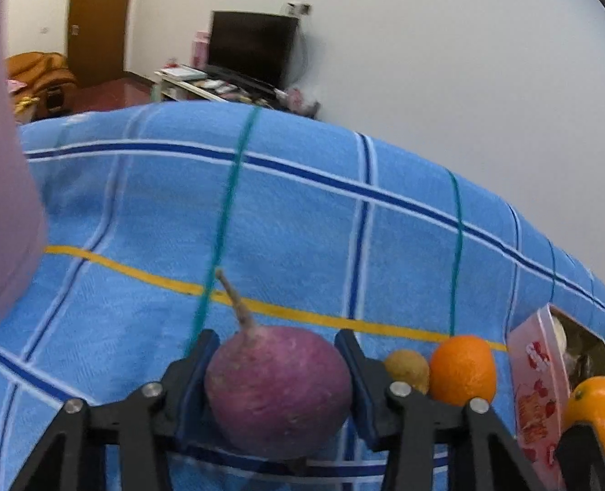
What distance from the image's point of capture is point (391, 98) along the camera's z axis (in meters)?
1.15

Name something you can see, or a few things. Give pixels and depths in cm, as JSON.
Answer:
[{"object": "purple round vegetable", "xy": [280, 392], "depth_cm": 6.9}, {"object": "blue checked cloth", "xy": [294, 228], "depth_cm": 15.6}, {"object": "small yellow-brown fruit", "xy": [407, 368], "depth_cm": 11.8}]

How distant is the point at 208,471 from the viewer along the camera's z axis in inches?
3.01

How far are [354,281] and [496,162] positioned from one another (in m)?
1.20

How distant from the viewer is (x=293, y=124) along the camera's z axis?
175 mm

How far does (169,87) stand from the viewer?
168.7cm

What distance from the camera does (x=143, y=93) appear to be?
8.153 feet

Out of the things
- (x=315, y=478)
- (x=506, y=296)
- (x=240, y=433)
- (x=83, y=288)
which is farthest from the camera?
(x=506, y=296)

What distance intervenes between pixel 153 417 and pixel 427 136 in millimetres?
1352

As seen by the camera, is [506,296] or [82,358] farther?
[506,296]

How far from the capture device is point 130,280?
126 mm

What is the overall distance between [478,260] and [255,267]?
0.539 feet

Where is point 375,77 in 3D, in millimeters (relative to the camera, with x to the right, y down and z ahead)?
(373, -818, 1147)

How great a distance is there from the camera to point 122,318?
0.11 meters

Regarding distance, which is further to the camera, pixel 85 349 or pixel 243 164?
pixel 243 164

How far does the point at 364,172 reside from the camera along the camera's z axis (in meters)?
0.17

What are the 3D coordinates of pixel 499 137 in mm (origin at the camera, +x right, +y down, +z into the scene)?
(840, -470, 895)

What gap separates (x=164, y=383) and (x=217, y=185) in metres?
0.11
